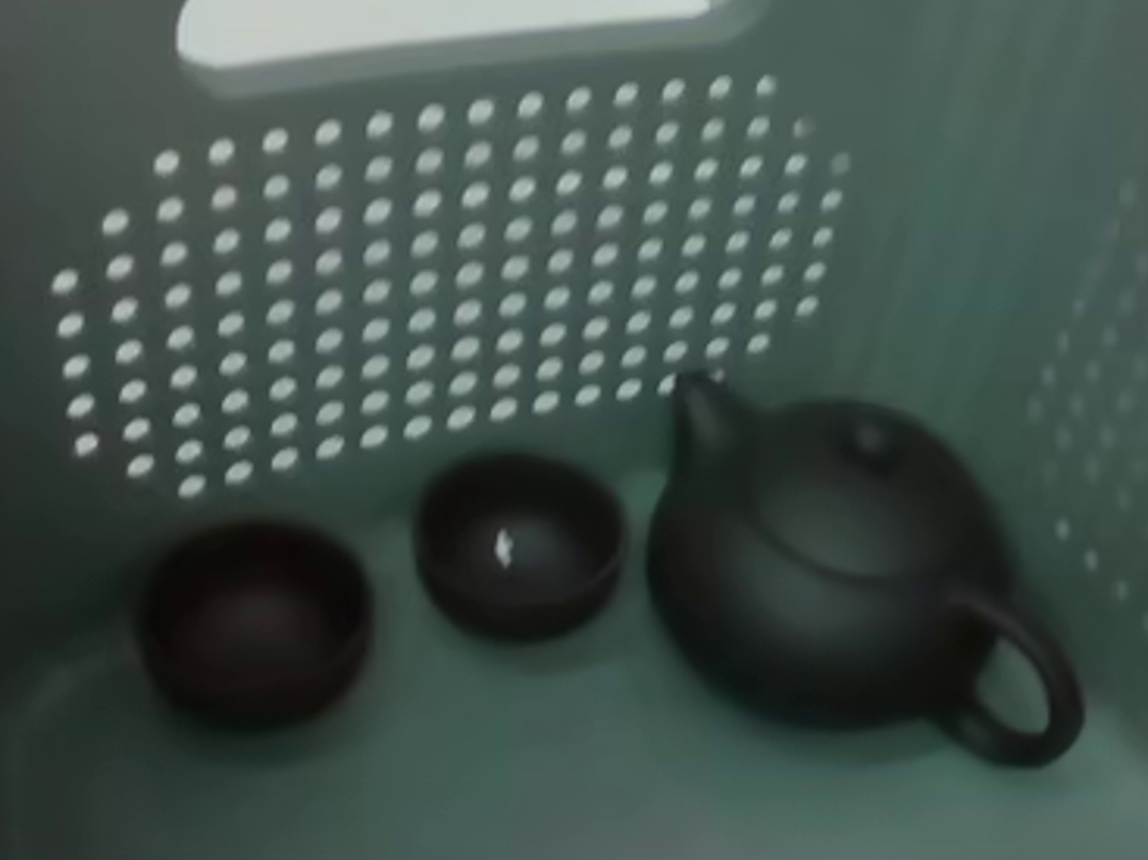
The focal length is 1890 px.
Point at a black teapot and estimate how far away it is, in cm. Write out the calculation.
Pixel: (827, 548)
Edge pixels: (844, 725), (906, 416)
Size in pixels = √((906 - 844)² + (725 - 416)²) = 315 px
Actual size ≈ 7.2 cm
Distance = focal length · actual size / size in pixels = 1890 · 7.2 / 315 = 43.2 cm
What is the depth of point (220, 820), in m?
0.383
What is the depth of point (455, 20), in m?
0.585
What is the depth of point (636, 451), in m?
0.449
